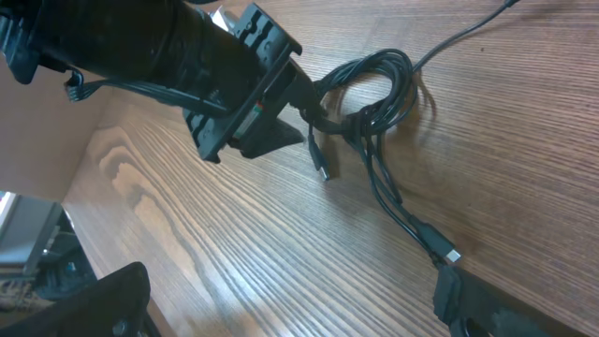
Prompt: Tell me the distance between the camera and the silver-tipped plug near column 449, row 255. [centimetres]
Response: 21.8 cm

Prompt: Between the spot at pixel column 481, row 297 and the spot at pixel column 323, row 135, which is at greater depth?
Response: The spot at pixel column 323, row 135

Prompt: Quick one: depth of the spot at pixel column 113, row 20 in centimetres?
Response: 13.6 cm

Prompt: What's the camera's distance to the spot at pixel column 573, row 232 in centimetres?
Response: 18.6 cm

